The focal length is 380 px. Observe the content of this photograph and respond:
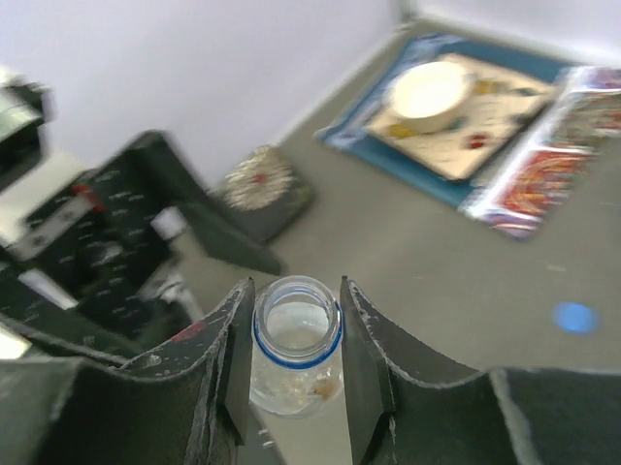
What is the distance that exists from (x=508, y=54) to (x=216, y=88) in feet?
1.68

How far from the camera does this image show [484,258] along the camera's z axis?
1.605 ft

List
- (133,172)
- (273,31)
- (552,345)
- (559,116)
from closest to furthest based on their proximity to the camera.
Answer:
(133,172)
(552,345)
(559,116)
(273,31)

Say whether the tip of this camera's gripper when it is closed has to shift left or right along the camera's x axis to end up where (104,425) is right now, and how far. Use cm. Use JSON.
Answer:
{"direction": "left", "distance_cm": 1.8}

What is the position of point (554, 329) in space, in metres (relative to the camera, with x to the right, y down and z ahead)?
(0.272, 0.105, 0.419)

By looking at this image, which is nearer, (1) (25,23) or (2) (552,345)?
(2) (552,345)

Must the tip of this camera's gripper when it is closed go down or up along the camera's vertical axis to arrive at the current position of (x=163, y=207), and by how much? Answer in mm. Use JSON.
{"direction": "up", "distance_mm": 39}

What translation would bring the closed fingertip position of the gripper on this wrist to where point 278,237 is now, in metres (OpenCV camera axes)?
(-0.049, -0.016, 0.496)

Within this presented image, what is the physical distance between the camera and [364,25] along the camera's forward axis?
800 mm

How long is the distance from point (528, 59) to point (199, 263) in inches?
25.83

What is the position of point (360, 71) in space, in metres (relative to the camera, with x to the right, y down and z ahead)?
(0.103, -0.337, 0.776)

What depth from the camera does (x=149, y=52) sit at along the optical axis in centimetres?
60.5

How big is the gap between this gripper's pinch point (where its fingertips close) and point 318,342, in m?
0.03

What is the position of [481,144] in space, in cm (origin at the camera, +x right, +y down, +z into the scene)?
(25.1, -13.3, 55.4)

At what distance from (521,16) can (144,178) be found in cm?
69.7

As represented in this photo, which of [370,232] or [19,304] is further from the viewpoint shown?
[370,232]

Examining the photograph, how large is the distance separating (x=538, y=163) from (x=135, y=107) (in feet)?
2.07

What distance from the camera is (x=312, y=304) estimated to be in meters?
0.14

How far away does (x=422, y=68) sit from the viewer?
608mm

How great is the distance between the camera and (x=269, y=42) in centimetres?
70.6

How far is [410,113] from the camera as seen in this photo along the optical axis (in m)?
0.58

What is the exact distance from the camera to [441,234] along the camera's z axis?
0.53m

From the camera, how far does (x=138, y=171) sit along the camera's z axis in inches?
9.31

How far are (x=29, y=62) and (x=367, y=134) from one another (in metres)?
0.52

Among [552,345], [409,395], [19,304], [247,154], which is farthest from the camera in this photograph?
[247,154]

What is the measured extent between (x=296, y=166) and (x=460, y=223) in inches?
12.54

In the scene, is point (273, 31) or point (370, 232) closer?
point (370, 232)
